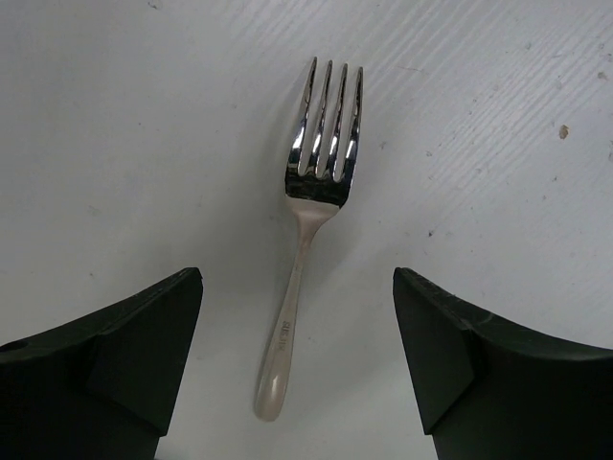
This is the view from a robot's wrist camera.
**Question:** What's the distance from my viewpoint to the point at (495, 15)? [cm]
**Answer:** 14.2cm

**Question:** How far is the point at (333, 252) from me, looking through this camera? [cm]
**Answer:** 17.8cm

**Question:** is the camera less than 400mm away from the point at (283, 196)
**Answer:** Yes

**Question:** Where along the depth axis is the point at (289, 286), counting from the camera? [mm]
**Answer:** 182mm

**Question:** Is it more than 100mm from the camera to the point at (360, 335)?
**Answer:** Yes

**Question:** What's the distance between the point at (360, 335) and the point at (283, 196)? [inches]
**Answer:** 3.4in

